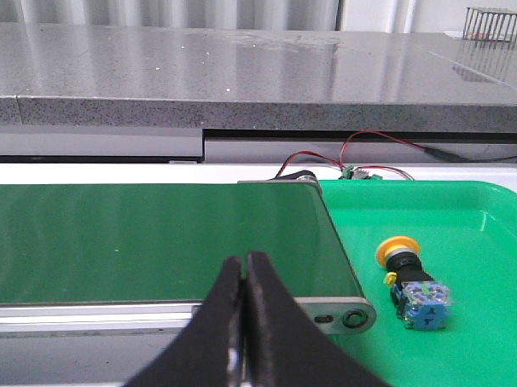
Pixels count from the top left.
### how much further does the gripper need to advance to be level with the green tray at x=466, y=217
about 32.1 cm

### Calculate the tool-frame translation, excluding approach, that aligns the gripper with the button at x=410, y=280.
right: 13.0 cm / down: 12.7 cm

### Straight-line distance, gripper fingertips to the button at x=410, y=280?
about 26.1 cm

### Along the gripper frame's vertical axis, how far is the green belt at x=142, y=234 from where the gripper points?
down: 8.4 cm

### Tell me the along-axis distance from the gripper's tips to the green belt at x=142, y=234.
about 18.2 cm

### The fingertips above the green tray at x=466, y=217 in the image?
no

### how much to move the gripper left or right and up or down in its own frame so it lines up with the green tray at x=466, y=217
right: 24.1 cm / down: 13.8 cm

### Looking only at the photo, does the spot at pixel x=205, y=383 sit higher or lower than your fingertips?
lower

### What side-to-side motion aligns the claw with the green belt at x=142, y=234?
left: 7.8 cm

